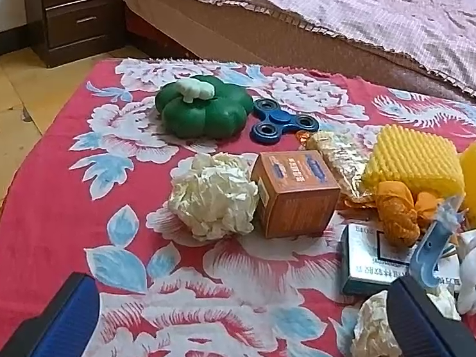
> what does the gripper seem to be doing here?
it seems to be hovering over a cluttered table, maybe about to pick something up or sort things.
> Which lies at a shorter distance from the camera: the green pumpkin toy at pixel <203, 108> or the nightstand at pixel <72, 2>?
green pumpkin toy
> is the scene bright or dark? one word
bright
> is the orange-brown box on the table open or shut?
the box looks shut.
